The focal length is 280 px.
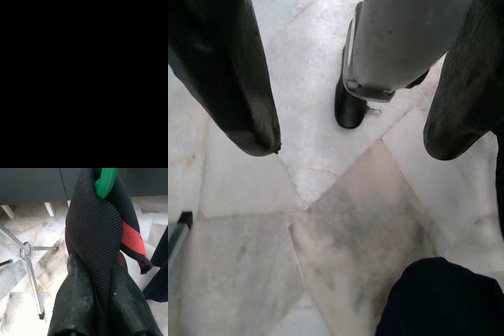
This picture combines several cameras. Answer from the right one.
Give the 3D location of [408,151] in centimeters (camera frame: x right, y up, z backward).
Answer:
(16.6, 3.7, -63.5)

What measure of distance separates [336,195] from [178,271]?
0.382 metres

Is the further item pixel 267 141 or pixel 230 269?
pixel 230 269

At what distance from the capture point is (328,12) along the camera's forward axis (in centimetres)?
61.6

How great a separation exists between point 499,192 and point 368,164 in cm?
31.4

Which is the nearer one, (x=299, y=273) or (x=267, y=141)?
(x=267, y=141)

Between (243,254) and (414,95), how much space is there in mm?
524

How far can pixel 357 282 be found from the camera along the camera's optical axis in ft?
2.097

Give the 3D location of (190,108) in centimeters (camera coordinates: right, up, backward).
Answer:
(-31.1, 12.7, -61.2)

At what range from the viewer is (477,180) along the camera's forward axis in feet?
2.104

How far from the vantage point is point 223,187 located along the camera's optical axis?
2.029 ft

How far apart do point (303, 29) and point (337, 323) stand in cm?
66.9

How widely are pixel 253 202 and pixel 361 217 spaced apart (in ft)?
0.801

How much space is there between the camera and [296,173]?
2.051 ft

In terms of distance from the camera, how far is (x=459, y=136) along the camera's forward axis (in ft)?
0.273

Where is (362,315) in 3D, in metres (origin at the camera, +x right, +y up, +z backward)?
(0.061, -0.347, -0.642)

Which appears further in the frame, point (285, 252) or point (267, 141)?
point (285, 252)

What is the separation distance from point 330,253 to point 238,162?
11.28 inches

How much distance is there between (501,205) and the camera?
0.628 metres

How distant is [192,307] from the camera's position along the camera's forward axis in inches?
24.53

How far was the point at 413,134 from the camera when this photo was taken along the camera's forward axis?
634 mm
